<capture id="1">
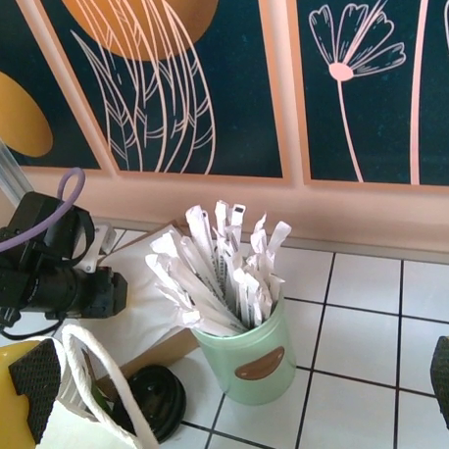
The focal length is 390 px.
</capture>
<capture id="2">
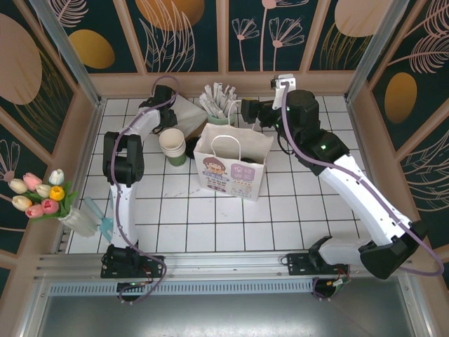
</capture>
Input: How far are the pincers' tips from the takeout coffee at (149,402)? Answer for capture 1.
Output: 0.435 meters
